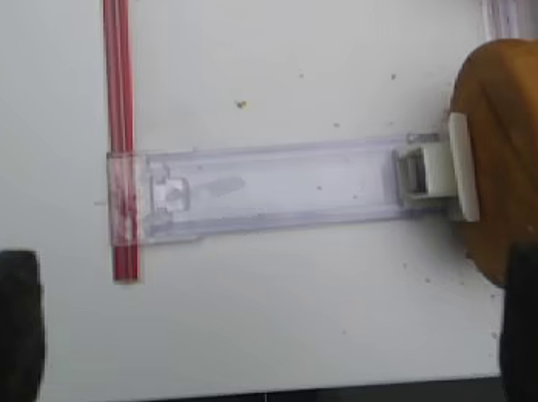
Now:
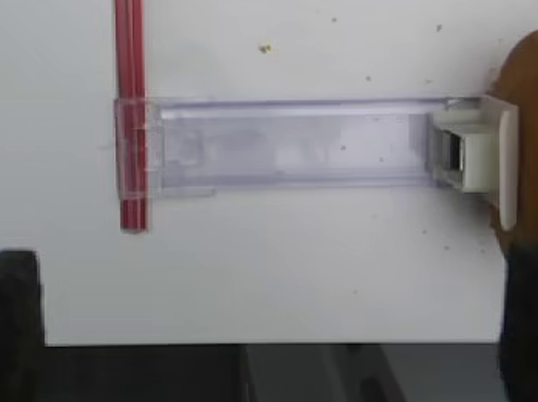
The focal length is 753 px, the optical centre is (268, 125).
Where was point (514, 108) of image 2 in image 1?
[462, 116]
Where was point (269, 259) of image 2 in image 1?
[257, 302]
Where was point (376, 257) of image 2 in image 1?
[361, 294]
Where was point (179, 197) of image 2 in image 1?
[169, 244]
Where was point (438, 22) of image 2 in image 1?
[392, 71]
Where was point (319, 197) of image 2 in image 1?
[301, 238]
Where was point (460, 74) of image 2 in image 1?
[417, 116]
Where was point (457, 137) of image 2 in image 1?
[418, 156]
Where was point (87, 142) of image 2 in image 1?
[82, 198]
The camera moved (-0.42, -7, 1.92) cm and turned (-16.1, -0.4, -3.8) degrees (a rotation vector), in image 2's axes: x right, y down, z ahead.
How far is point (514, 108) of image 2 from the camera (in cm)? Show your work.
In image 1: (462, 116)
Lens distortion: small
Without the rotation = (462, 116) rotated by (16.1, 0.4, 3.8) degrees = (483, -88)
Shift in y = -88 - 108 = -196 px
Pixels from centre = -88 - 125 = -213 px
Depth = (focal length * move down - pixels from centre * move ahead) / shift = (753 * (-7) - (-213) * 1.92) / (-196) = (-5271 - (-408.96)) / (-196) = -4862.04 / (-196) = 24.8 cm
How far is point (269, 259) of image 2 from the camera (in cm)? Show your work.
In image 1: (257, 302)
Lens distortion: small
Without the rotation = (257, 302) rotated by (16.1, 0.4, 3.8) degrees = (258, 86)
Shift in y = 86 - 259 = -173 px
Pixels from centre = 86 - 125 = -39 px
Depth = (focal length * move down - pixels from centre * move ahead) / shift = (753 * (-7) - (-39) * 1.92) / (-173) = (-5271 - (-74.88)) / (-173) = -5196.12 / (-173) = 30.0 cm
